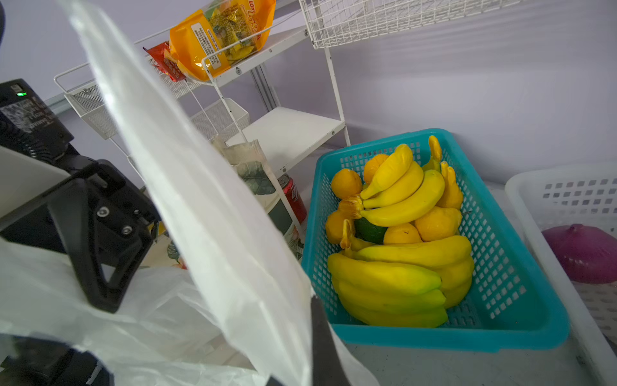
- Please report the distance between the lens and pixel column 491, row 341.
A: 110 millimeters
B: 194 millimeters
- B
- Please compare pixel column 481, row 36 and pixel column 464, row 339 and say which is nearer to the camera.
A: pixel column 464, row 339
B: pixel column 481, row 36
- A
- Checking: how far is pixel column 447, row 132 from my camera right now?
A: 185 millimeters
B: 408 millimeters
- B
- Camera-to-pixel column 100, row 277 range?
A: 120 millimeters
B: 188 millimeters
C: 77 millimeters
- A
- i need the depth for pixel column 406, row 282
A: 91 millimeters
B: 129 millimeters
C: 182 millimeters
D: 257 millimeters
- D
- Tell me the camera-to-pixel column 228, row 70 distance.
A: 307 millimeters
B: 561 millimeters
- A
